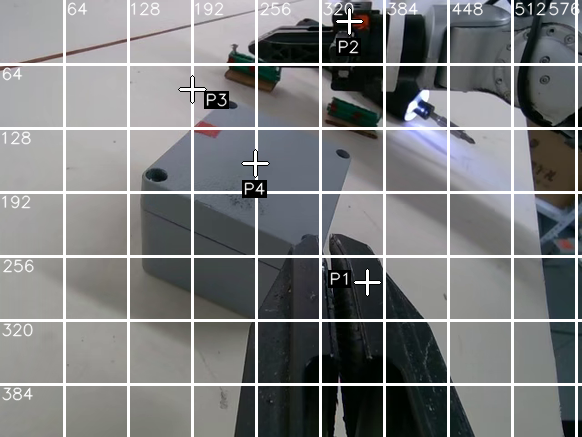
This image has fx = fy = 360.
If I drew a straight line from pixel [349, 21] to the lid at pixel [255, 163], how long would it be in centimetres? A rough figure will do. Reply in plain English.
Measured point to point, pixel [349, 21] and the lid at pixel [255, 163] are 18 cm apart.
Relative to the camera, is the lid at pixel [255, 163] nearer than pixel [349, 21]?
yes
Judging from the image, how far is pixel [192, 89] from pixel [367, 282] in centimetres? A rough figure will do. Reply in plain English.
The distance separating pixel [192, 89] and pixel [367, 282] is roughly 26 cm.
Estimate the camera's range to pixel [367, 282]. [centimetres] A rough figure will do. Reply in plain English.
From where the picture was taken, pixel [367, 282] is about 7 cm away.
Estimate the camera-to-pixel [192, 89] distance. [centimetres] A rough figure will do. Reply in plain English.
The camera sees pixel [192, 89] at a depth of 28 cm.
